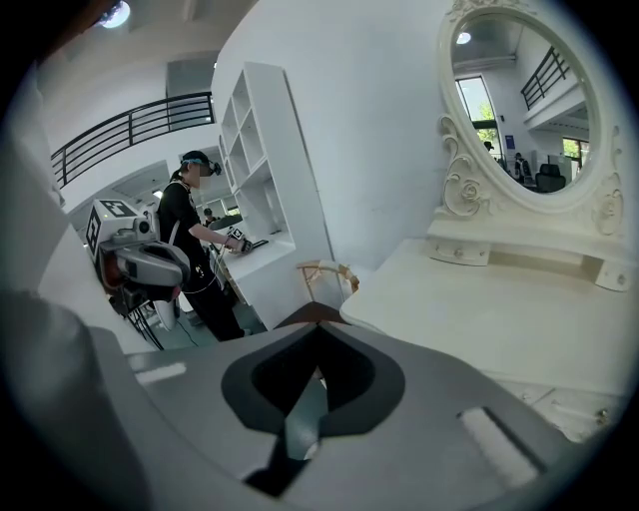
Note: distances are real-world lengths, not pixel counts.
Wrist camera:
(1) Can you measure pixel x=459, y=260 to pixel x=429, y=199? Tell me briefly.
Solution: Looks like 10.2 in.
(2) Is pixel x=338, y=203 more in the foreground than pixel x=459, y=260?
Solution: nope
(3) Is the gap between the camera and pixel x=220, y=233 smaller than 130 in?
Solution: yep
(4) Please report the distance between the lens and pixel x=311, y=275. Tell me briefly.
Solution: I'd estimate 32.2 in.
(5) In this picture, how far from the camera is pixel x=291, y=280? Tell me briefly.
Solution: 33.8 in.
